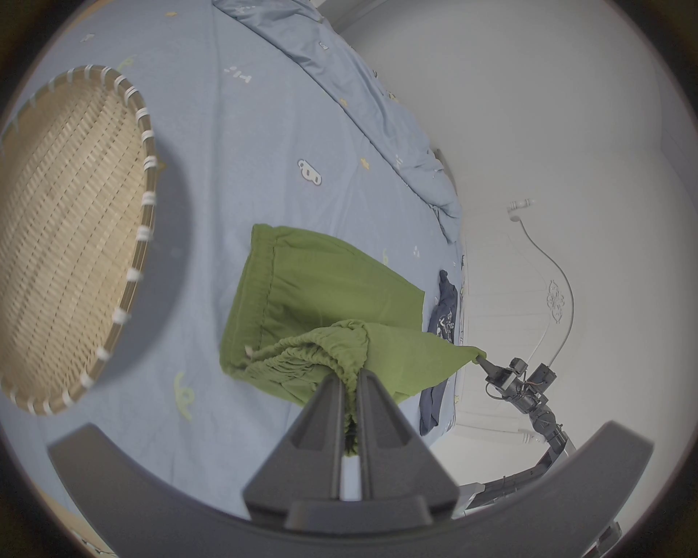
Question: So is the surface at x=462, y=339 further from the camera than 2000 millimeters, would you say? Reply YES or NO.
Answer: NO

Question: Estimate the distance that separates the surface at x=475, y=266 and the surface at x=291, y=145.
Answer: about 1227 millimeters

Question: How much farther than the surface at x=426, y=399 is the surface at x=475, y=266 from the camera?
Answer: about 541 millimeters

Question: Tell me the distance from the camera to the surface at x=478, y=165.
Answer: about 1274 millimeters

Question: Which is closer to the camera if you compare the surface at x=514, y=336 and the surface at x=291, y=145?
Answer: the surface at x=291, y=145

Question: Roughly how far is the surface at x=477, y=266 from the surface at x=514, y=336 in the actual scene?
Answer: about 490 millimeters

